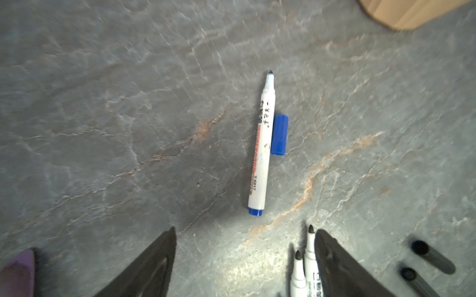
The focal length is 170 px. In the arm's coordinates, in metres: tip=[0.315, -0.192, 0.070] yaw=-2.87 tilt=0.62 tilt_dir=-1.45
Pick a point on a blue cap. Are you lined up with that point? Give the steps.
Blue cap: at (279, 135)
Going straight down, the gripper lands at: (232, 216)
Error right in the picture ~ 0.041 m
Error up in the picture ~ 0.069 m
Picture right, in the arm's axes = (cos(yaw), sin(yaw)) = (cos(-2.87), sin(-2.87)) = (-0.963, -0.268)
Picture up, in the arm's axes = (-sin(yaw), cos(yaw)) = (0.268, -0.963)
Move = error right * picture right + error up * picture up = 0.041 * (-0.963, -0.268) + 0.069 * (0.268, -0.963) = (-0.021, -0.077) m
New position = tip + move = (0.315, -0.192) + (-0.021, -0.077) = (0.294, -0.269) m
Distance to move = sqrt((-0.021)**2 + (-0.077)**2) = 0.080 m
Lined up (within 0.02 m)? 0.080 >= 0.02, so no
